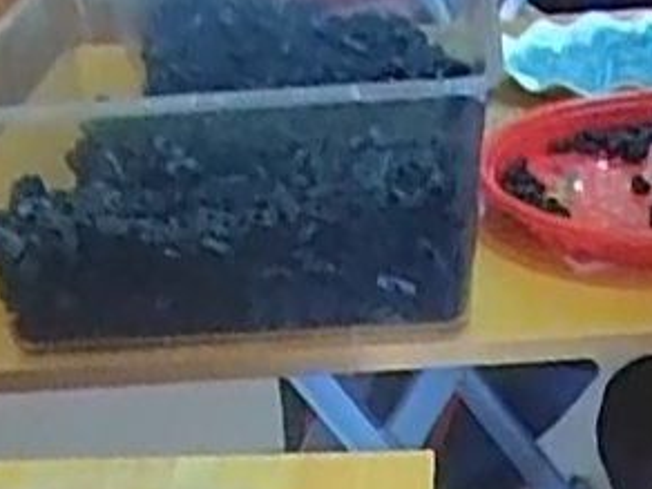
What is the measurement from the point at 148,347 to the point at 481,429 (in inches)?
20.65

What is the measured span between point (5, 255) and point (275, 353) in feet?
0.490

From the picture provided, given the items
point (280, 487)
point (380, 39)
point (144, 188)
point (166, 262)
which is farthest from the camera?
point (380, 39)

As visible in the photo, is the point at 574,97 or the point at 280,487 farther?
the point at 574,97

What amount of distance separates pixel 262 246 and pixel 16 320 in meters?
0.141

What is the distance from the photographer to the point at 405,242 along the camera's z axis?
0.680 m

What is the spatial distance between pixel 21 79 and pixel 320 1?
0.235 m

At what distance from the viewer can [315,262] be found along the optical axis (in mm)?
693

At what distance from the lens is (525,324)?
74.4 cm

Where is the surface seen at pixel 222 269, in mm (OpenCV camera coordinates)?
(-54, 13, 700)

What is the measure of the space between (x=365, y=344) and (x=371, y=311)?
0.060 feet

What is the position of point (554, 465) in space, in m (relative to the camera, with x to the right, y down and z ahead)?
(0.208, 0.201, 1.203)

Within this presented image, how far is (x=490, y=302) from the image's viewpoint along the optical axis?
73.8 centimetres

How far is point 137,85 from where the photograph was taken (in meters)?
0.978

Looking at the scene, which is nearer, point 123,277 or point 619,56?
point 123,277

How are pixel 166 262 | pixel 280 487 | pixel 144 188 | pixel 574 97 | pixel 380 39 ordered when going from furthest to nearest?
pixel 380 39
pixel 574 97
pixel 144 188
pixel 166 262
pixel 280 487

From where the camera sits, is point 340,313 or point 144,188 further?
point 144,188

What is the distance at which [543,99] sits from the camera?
991 millimetres

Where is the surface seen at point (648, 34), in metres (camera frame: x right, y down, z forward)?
(0.261, -0.170, 1.070)

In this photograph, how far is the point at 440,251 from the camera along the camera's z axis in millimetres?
681

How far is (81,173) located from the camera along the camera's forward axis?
87.8cm

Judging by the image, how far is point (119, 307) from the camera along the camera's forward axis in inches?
28.07

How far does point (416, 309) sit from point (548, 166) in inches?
8.83
